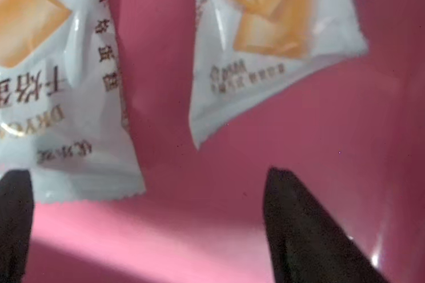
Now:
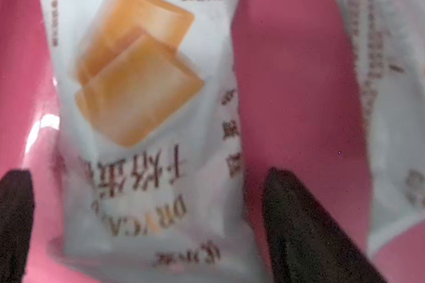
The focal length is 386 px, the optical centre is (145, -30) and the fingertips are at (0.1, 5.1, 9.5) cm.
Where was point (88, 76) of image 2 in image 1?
out of view
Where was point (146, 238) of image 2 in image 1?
[27, 138]
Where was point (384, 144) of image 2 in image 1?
[202, 49]
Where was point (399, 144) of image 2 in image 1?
[206, 48]
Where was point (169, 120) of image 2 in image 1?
[44, 44]
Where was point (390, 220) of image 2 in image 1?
[209, 111]
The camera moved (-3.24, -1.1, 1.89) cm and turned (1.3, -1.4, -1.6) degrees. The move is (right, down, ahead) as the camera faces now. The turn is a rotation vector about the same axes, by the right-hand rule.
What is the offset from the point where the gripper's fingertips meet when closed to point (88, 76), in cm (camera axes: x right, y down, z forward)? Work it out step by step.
Same point in image 1: out of view, so can't triangulate
Depth: about 9.1 cm
Right of the camera: about -1.4 cm
Down from the camera: about 2.3 cm
Offset = (right, down, depth) - fingertips = (-1.4, 2.3, 9.1) - (0.1, 5.1, 9.5) = (-1.5, -2.8, -0.4) cm
Between the fingers? no
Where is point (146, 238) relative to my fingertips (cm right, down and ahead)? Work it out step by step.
Same point in image 1: (27, 138)
Lens distortion: small
Corrected for the turn = (27, 138) rotated by (-1.3, 1.4, 1.6) degrees = (31, 144)
Shift in x = 31 - 146 = -115 px
Pixels from centre = 31 - 145 = -114 px
Depth = (focal length * move right - pixels from centre * move ahead) / shift = (386 * (-3.24) - (-114) * 1.89) / (-115) = (-1250.64 - (-215.46)) / (-115) = -1035.18 / (-115) = 9.0 cm
Right of the camera: about 0.0 cm
Down from the camera: about 5.9 cm
Offset = (right, down, depth) - fingertips = (0.0, 5.9, 9.0) - (0.1, 5.1, 9.5) = (-0.1, 0.8, -0.5) cm
Between the fingers? yes
